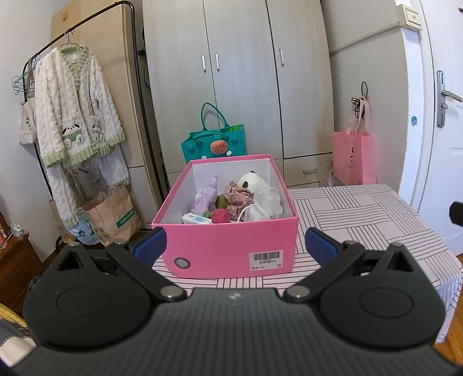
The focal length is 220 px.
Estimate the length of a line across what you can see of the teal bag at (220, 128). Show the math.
Real span: about 29.2 cm
Endpoints: (189, 133), (243, 126)
Span in the image = sqrt((243 - 189)^2 + (133 - 126)^2) = 54 px
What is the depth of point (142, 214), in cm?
147.9
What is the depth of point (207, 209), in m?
0.456
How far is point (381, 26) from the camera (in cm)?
53.2
